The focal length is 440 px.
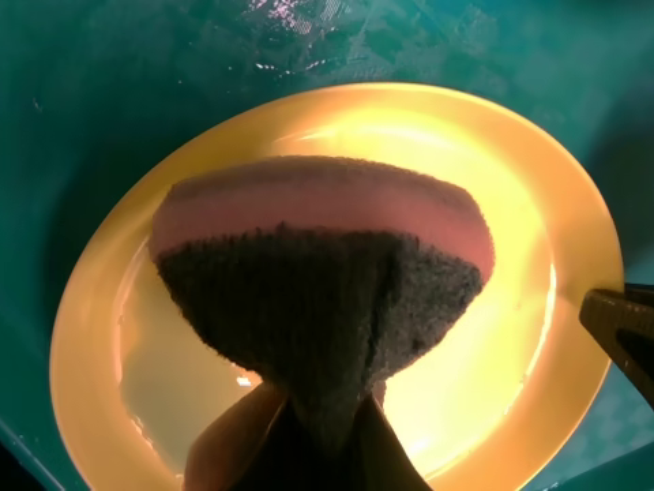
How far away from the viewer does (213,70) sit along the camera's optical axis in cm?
11.7

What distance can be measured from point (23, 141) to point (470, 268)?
0.115 m

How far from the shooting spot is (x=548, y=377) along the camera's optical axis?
17.7cm

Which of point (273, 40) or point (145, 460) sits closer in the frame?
point (273, 40)

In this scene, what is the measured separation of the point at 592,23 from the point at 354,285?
12.4 centimetres

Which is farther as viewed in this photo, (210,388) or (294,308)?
(210,388)

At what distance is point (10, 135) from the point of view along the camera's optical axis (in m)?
0.114

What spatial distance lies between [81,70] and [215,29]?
36mm

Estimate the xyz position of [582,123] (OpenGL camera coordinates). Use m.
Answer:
(0.084, 0.040, -0.144)

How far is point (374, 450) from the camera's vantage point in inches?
2.52

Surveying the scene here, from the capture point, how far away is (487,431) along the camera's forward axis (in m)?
0.188

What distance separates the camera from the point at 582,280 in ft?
0.521

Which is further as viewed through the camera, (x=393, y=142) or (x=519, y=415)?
(x=519, y=415)

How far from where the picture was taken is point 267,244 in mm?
68

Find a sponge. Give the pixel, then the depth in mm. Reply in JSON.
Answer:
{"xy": [320, 259], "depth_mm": 67}

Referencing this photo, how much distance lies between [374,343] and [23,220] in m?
0.108

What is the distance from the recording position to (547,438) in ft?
0.577

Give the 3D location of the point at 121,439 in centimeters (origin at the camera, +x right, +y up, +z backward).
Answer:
(-7.0, -6.6, -15.0)
